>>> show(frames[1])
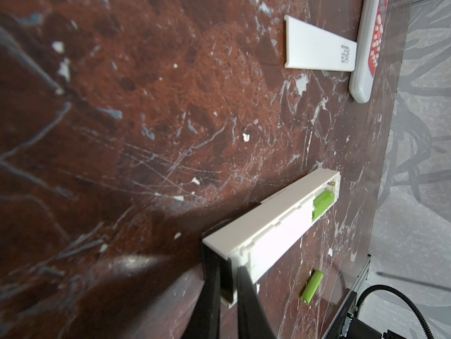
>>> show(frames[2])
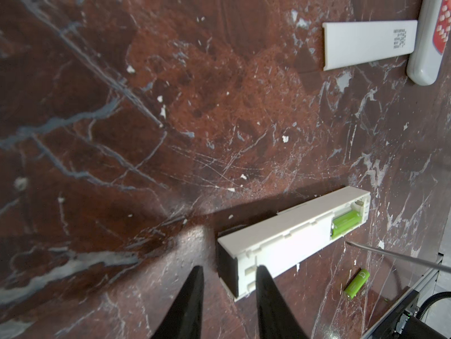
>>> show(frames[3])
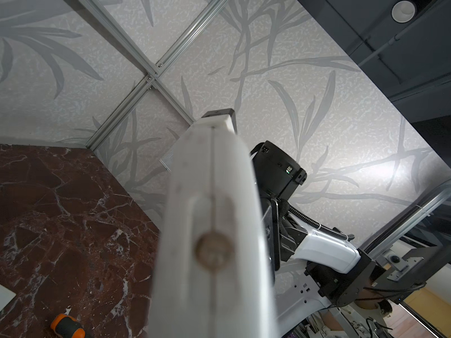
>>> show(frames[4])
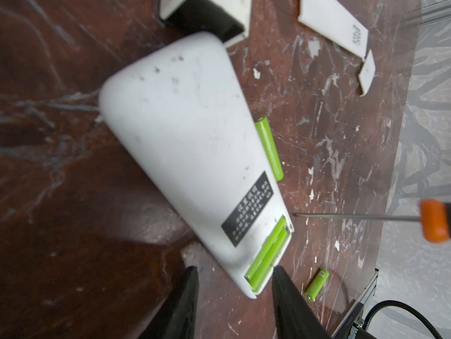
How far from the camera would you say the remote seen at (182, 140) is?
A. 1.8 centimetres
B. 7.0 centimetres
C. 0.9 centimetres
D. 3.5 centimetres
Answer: B
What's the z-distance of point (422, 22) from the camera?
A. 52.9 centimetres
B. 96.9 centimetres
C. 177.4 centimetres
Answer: A
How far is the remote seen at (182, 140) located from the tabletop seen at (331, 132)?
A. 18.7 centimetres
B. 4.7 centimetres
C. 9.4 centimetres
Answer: A
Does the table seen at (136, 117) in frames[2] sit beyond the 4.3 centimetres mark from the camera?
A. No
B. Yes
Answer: B
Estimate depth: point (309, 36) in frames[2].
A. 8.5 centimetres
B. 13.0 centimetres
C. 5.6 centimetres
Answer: B
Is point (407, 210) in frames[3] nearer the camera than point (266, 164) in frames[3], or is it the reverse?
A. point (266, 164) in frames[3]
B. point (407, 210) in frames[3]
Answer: A
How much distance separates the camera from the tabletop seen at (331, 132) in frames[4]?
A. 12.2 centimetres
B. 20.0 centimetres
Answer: B
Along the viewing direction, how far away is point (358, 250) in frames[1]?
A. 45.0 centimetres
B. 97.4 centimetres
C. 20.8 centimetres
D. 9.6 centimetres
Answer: A
